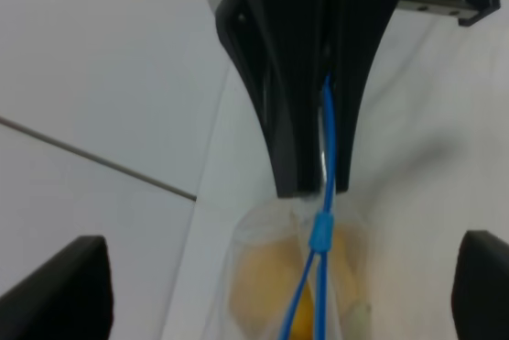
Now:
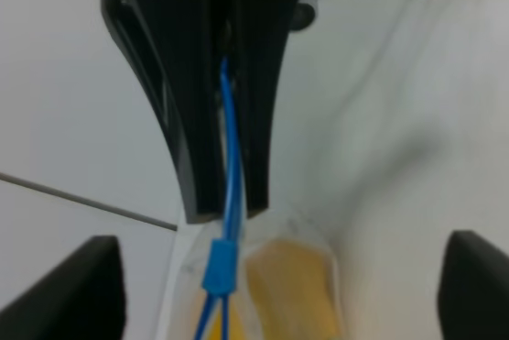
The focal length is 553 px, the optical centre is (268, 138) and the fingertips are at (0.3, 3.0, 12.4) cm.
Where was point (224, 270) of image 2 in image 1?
[325, 234]
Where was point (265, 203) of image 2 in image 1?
[346, 187]
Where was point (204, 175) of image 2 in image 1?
[304, 162]
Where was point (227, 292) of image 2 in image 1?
[326, 250]
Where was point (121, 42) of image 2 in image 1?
[232, 49]
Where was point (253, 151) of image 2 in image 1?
[341, 147]
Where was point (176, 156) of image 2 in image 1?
[271, 145]
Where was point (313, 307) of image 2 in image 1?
[344, 274]
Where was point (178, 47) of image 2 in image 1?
[294, 62]
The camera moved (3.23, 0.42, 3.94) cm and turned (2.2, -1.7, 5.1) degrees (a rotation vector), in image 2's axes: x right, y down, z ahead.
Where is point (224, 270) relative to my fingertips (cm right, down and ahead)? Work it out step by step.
Same point in image 1: (325, 234)
Lens distortion: small
Corrected for the turn = (325, 234) rotated by (-2.2, 1.7, -5.1) degrees = (351, 250)
Shift in x = 351 - 224 = 127 px
Pixels from centre = 351 - 268 = 83 px
Depth = (focal length * move right - pixels from centre * move ahead) / shift = (553 * 3.23 - 83 * 3.94) / 127 = (1786.19 - 327.02) / 127 = 1459.17 / 127 = 11.5 cm
Right of the camera = (x - centre x) * depth / focal length = (224 - 268) * 11.5 / 553 = -0.9 cm
Down from the camera = (y - centre y) * depth / focal length = (270 - 138) * 11.5 / 553 = 2.7 cm
From the fingertips = (right, down, depth) - fingertips = (-0.9, 2.7, 11.5) - (0.3, 3.0, 12.4) = (-1.2, -0.3, -0.9) cm
Between the fingers? yes
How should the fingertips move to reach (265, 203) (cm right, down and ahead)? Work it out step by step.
Same point in image 1: (346, 187)
Lens distortion: small
Corrected for the turn = (346, 187) rotated by (-2.2, 1.7, -5.1) degrees = (368, 201)
Shift in x = 368 - 265 = 103 px
Pixels from centre = 368 - 268 = 100 px
Depth = (focal length * move right - pixels from centre * move ahead) / shift = (553 * 3.23 - 100 * 3.94) / 103 = (1786.19 - 394) / 103 = 1392.19 / 103 = 13.5 cm
Right of the camera = (x - centre x) * depth / focal length = (265 - 268) * 13.5 / 553 = -0.1 cm
Down from the camera = (y - centre y) * depth / focal length = (203 - 138) * 13.5 / 553 = 1.6 cm
From the fingertips = (right, down, depth) - fingertips = (-0.1, 1.6, 13.5) - (0.3, 3.0, 12.4) = (-0.4, -1.4, 1.1) cm
Between the fingers? no
